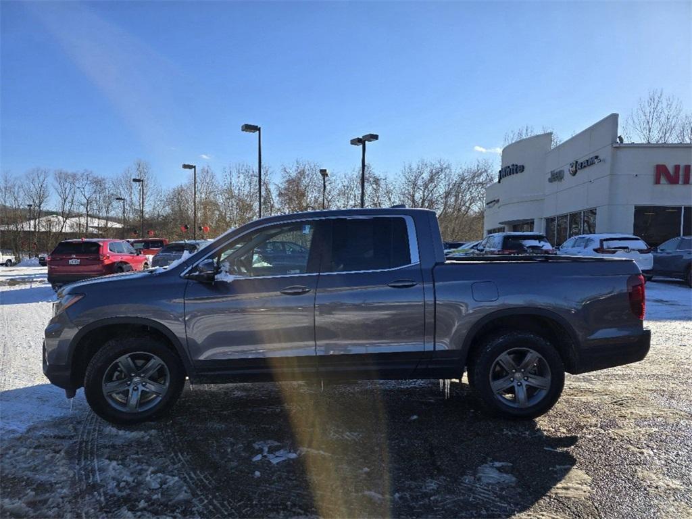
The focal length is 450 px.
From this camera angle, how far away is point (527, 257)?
473 cm

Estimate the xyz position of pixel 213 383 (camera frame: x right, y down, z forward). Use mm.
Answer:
(-1192, 1113, 4039)

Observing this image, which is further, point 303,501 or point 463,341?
point 463,341

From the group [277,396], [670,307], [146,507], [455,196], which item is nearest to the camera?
[146,507]

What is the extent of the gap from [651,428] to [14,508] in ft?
16.2

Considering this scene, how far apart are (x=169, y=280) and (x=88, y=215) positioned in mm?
58693

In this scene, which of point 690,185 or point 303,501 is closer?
point 303,501

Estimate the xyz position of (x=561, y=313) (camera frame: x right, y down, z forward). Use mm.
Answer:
(1963, 488, 4090)

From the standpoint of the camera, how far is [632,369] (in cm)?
580

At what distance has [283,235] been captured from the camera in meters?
4.21

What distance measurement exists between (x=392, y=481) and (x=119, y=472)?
196cm

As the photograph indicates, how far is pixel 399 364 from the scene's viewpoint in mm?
4043

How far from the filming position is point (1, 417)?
4117mm

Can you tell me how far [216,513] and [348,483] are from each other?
2.90ft

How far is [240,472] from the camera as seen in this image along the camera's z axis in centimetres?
326

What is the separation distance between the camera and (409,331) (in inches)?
158

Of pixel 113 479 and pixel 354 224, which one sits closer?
pixel 113 479

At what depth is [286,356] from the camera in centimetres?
396

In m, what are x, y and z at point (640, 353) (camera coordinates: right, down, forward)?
(2.76, 0.88, 4.21)

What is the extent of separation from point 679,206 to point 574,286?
23.3 metres

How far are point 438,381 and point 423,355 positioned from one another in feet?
4.79

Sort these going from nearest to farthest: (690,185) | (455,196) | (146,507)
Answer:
(146,507) < (690,185) < (455,196)

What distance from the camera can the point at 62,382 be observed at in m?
4.03
